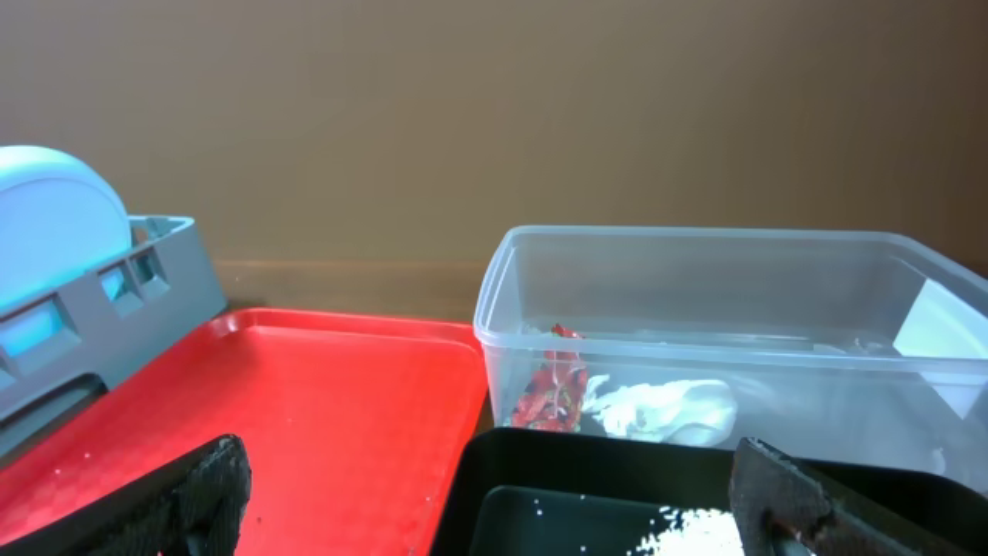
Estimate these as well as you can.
Looking down the gripper's axis, the fingertips are behind the red tray at column 345, row 393 by 0.258 meters.
Horizontally, the red tray at column 345, row 393 is offset from the gripper to the left.
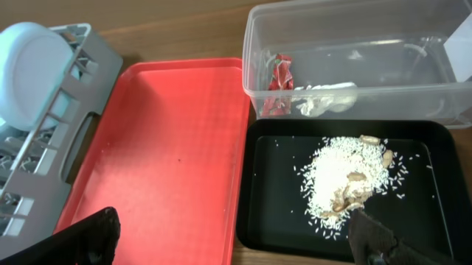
Looking down the gripper's axis, the fingertips are behind the red tray at column 159, row 172 by 0.272 meters.
Horizontally, the black tray at column 428, row 218 is offset from the gripper to the right.
